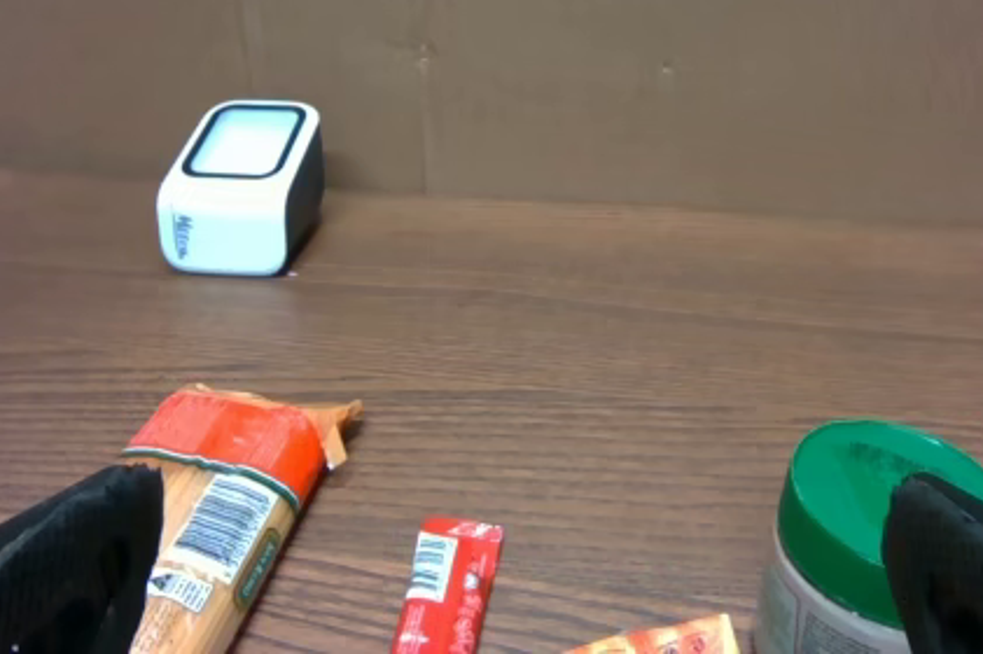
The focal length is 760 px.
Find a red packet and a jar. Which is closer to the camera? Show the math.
Red packet: at (456, 552), depth ≈ 30.0 cm
Jar: at (825, 615), depth ≈ 22.4 cm
Compare the depths: 22.4 < 30.0
Answer: jar
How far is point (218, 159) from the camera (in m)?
0.521
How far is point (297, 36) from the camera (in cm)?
60.9
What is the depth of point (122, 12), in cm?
62.5
